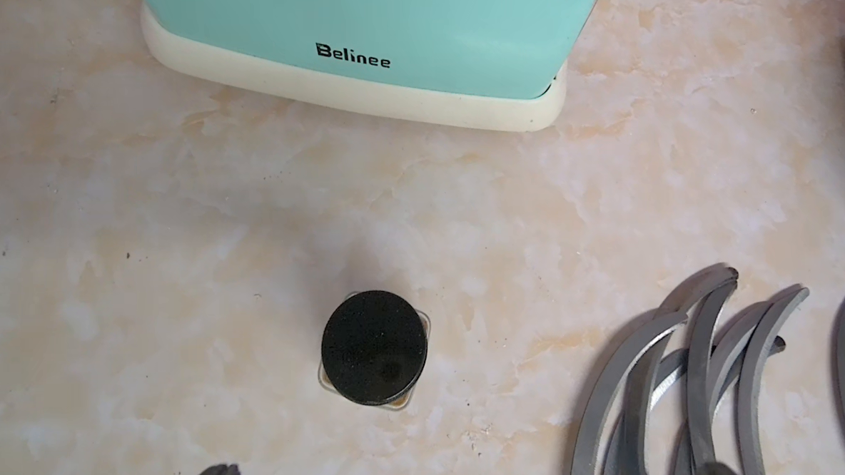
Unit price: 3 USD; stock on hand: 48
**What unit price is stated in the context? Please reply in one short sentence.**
The stated unit price is 3 USD.

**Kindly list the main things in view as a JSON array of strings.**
["teal and cream object with printed lettering", "round black-topped item", "curved grey pieces", "marbled surface"]

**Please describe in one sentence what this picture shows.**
The picture shows a marbled, cream-coloured surface viewed from above, with a teal and cream object at the top, a round black-topped item near the centre and a group of curved grey pieces at the lower right.

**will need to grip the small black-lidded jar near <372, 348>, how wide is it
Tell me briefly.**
The estimated width of the small black-lidded jar near <372, 348> is 42 millimeters.

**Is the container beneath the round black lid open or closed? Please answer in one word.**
Closed

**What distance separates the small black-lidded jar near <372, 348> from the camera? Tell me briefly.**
The distance between the lens and the small black-lidded jar near <372, 348> is 190 millimeters.

